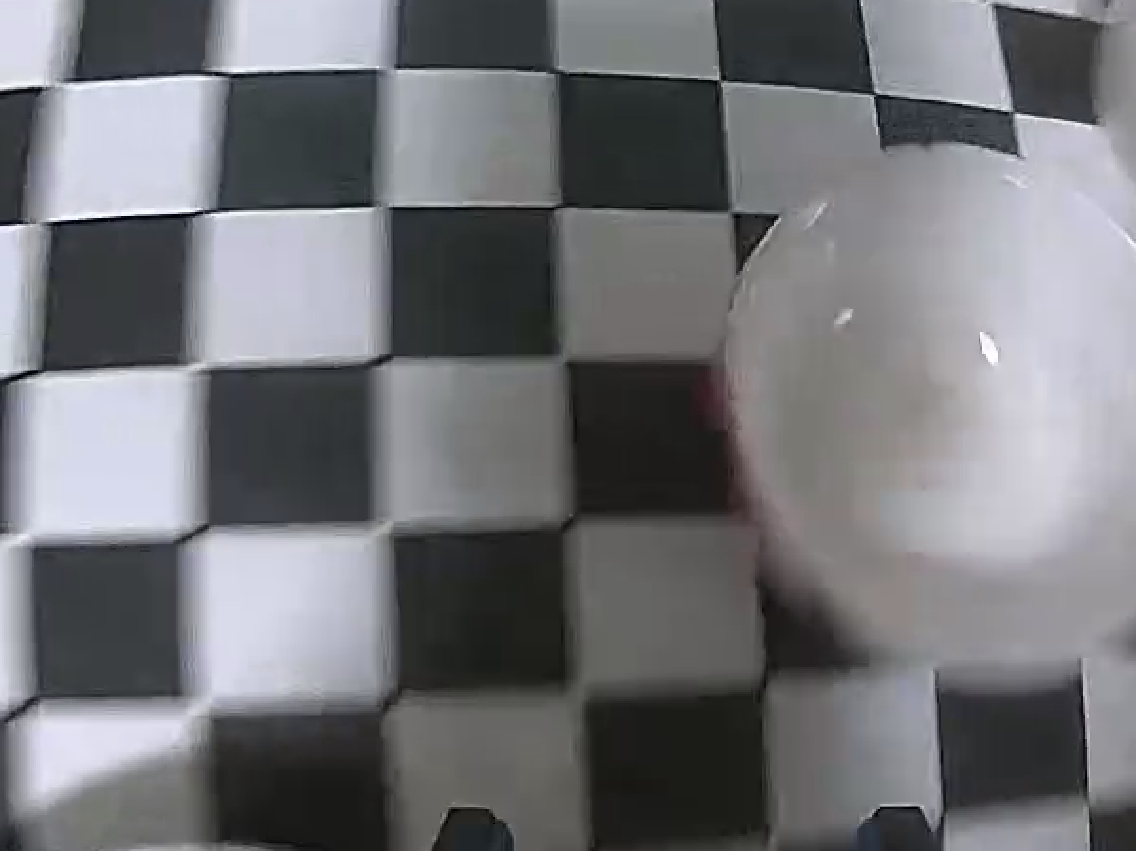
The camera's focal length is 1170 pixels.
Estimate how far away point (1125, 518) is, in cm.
25.9
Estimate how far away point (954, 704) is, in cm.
28.6
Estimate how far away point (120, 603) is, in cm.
24.3
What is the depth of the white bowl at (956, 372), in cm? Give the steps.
Physical size ≈ 11.8 cm
Opposite edges: (848, 184), (1087, 648)
Apparent size = √((1087 − 848)² + (648 − 184)²) = 522 px
Distance from the camera = focal length × physical size ÷ apparent size = 1170 × 11.8 ÷ 522 = 26.4 cm
